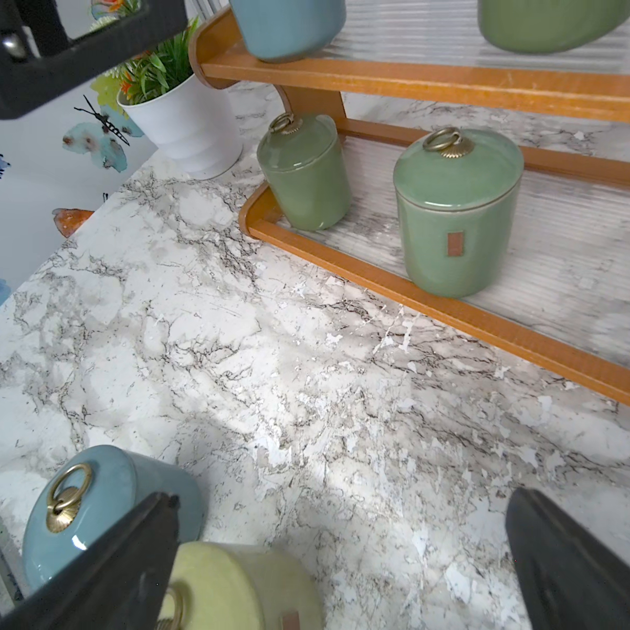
Suppose the robot picks up the sage green canister located at (518, 24), then the blue canister located at (108, 478). Which way does its hand move between the picks, left or right?
left
If a horizontal line sweeps down the photo from its top edge, which would it touch first, the sage green canister located at (518, 24) or the blue canister located at (108, 478)?
the sage green canister
Turn this photo upside down. Is the gripper then to the right or left of the blue canister located at (108, 478)?
left
With y measured upward from the image's bottom edge, which of the blue canister located at (108, 478) or the sage green canister located at (518, 24) comes first when sorting by y ascending?
the blue canister
